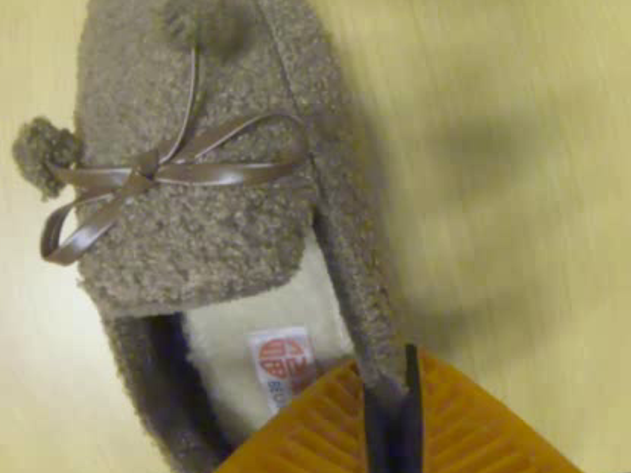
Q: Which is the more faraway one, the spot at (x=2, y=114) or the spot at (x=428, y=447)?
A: The spot at (x=2, y=114).
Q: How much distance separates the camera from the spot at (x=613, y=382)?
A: Approximately 8.3 inches.
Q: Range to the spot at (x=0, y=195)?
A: Approximately 7.3 inches.
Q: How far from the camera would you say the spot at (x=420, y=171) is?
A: Approximately 7.9 inches.
